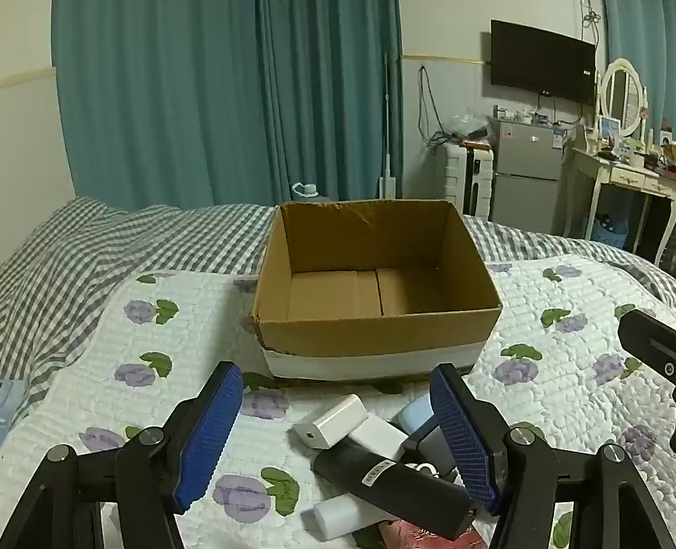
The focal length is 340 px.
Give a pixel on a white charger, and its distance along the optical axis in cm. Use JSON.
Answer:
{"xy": [330, 420], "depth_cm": 27.0}

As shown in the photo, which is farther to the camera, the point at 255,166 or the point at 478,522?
the point at 255,166

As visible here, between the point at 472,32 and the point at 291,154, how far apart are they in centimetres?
148.7

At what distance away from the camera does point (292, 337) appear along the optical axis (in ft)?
0.923

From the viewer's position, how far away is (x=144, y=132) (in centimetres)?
111.0

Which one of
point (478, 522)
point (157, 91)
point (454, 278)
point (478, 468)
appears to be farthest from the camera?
point (157, 91)

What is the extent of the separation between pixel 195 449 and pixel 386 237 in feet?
1.274

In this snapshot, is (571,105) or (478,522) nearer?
(478,522)

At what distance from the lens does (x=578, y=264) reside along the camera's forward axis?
0.460 meters

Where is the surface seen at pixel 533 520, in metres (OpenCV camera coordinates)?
(0.040, 0.050, 0.048)

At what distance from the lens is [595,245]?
0.548m

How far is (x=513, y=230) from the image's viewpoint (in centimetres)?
58.8

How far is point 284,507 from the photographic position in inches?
8.80

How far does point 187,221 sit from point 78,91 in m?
0.722

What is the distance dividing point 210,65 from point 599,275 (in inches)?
71.13

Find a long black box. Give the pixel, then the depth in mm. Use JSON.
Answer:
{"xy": [397, 486], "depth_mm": 203}

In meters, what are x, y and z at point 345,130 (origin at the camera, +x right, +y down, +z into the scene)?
(0.049, -0.947, 2.129)

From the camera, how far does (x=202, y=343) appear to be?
14.68 inches

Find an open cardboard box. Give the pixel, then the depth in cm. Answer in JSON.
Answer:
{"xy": [376, 338], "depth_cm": 28.6}

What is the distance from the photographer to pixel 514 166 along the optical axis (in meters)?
1.619
